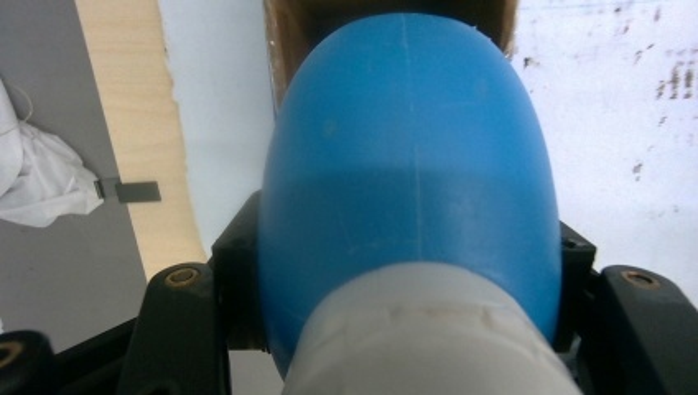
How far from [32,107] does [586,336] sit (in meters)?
1.355

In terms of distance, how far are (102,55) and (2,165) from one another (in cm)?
100.1

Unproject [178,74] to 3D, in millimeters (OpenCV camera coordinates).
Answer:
(-152, -109, 316)

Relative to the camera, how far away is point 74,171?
1.037 metres

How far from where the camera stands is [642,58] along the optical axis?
0.956ft

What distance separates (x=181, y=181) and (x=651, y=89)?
1.431ft

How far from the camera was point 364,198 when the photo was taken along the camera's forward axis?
0.216 ft

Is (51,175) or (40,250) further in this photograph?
(40,250)

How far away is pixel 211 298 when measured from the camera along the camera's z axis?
67mm

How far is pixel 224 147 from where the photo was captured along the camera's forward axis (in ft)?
1.097

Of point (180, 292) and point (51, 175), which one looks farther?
point (51, 175)

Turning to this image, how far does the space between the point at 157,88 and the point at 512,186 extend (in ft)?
1.160

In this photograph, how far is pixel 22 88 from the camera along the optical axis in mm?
985

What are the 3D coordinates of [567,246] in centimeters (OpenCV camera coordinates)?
(4.9, 1.1, 8.0)

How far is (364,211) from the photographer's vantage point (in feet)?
0.214

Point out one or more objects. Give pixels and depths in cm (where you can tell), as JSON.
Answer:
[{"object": "white cloth", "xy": [41, 180], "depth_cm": 102.7}, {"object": "bottle", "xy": [407, 155], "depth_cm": 6.6}, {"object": "white cap", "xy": [418, 328]}]

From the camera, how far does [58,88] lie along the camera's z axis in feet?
3.225
